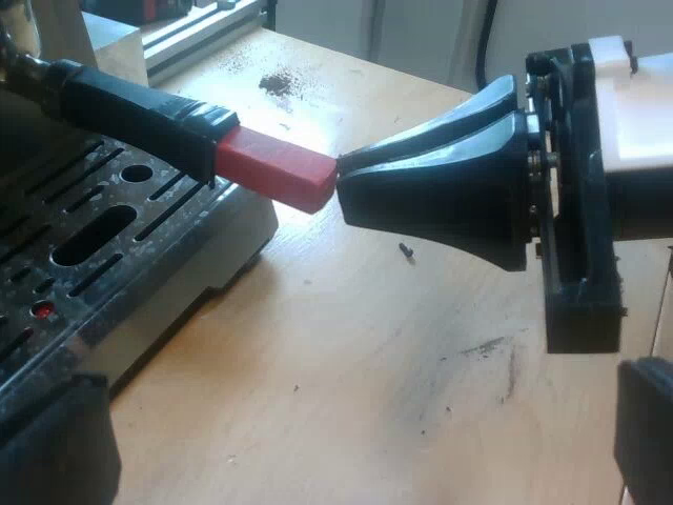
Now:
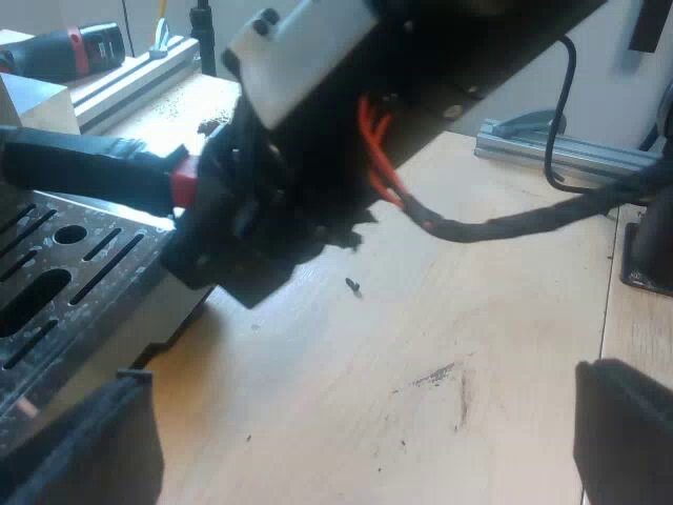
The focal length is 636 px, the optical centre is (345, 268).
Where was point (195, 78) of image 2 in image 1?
[259, 32]
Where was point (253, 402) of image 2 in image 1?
[303, 354]
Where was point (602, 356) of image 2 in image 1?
[653, 347]
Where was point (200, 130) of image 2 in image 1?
[261, 85]
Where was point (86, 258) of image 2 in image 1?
[152, 197]
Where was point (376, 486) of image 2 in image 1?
[420, 448]
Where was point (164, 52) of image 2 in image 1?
[232, 3]
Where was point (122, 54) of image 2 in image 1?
[189, 3]
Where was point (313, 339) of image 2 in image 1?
[364, 300]
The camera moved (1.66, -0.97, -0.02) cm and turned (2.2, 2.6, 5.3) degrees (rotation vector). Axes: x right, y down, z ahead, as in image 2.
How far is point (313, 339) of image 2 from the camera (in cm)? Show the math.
Match in image 1: (364, 300)
Lens distortion: small
Without the rotation = (364, 300) rotated by (-2.2, -2.6, -5.3) degrees = (339, 324)
Shift in x = 339 - 313 = 26 px
Pixels from centre = 339 - 345 = -6 px
Depth = (focal length · move right - pixels from centre · move ahead) / shift = (636 · 1.66 - (-6) · (-0.02)) / 26 = (1055.76 - 0.12) / 26 = 1055.64 / 26 = 40.6 cm
